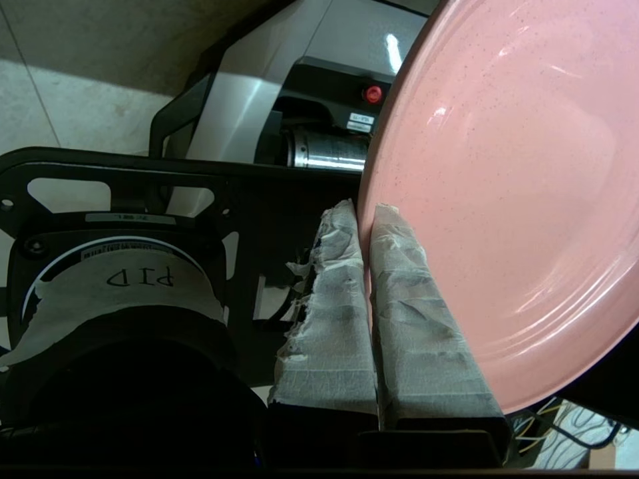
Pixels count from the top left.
Operator: Nearer to camera: the spot at pixel (x=356, y=68), or the spot at pixel (x=132, y=88)?
Robot: The spot at pixel (x=356, y=68)
Operator: Nearer to camera: the spot at pixel (x=271, y=36), or the spot at pixel (x=6, y=132)?
Robot: The spot at pixel (x=271, y=36)
Operator: Nearer to camera: the spot at pixel (x=264, y=80), or the spot at pixel (x=61, y=112)?
Robot: The spot at pixel (x=264, y=80)
Operator: Where along the depth axis is the spot at pixel (x=119, y=19), counting from the camera, in centimetres?
Robot: 71.7 cm
Operator: How far apart, point to point, are the spot at pixel (x=132, y=88) and the spot at pixel (x=264, y=80), in centimetres?
Robot: 31.8 cm
Operator: Report the point-to-point distance between the spot at pixel (x=119, y=19) and the spot at pixel (x=6, y=132). (in centimetres)
Robot: 26.1 cm
